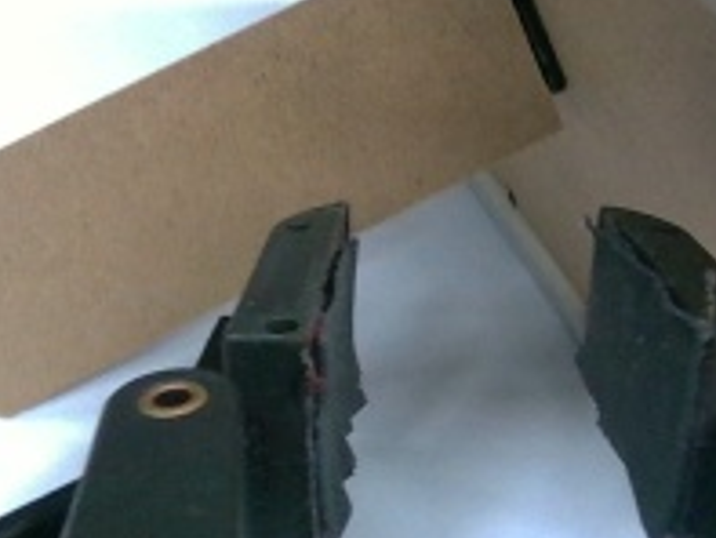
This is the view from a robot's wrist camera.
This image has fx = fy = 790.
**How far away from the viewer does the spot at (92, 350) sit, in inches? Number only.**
7.1

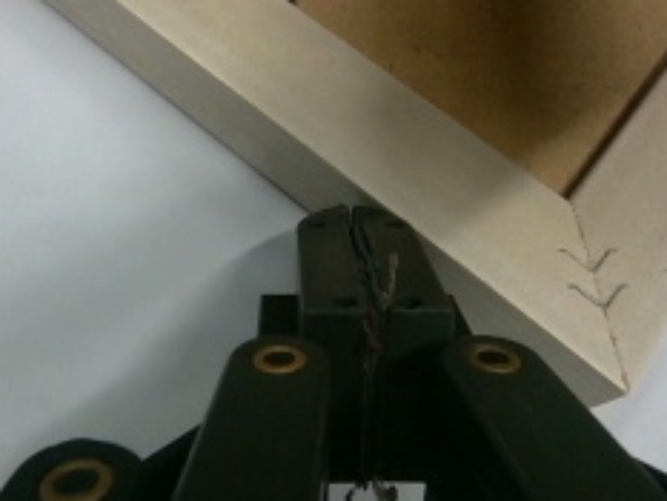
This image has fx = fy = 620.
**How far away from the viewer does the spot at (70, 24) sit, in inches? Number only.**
6.4

